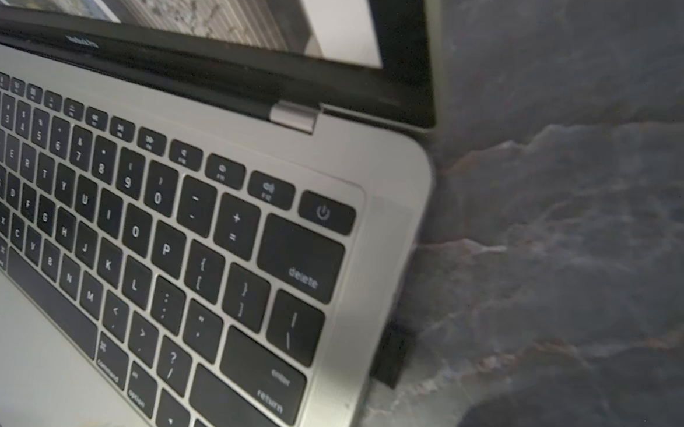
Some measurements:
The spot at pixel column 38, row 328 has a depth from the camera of 0.180 m.
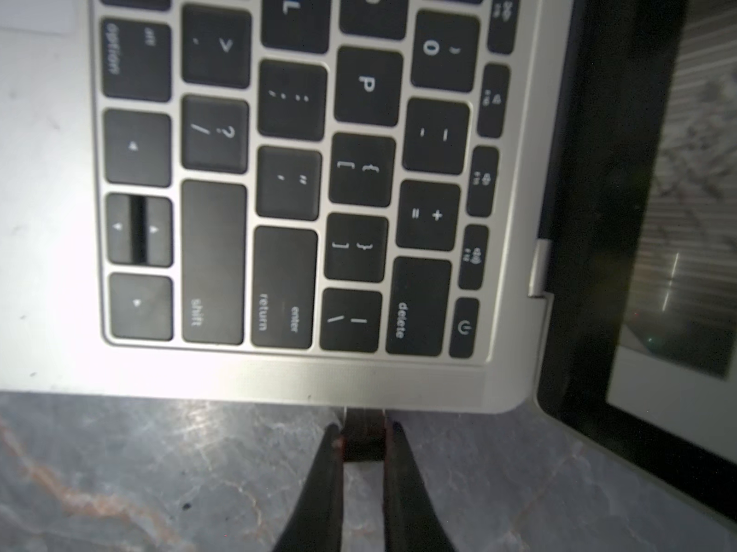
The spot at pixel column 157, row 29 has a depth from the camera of 0.066 m.
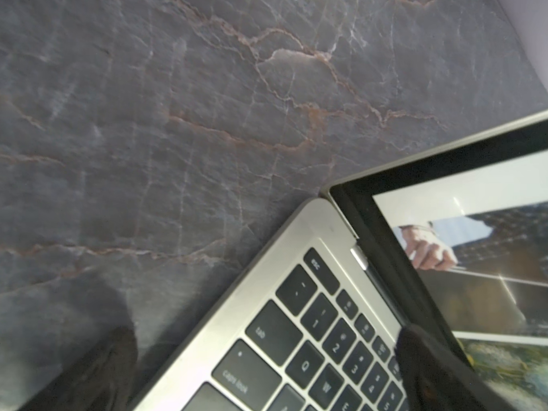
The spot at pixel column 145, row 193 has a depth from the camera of 0.096 m.
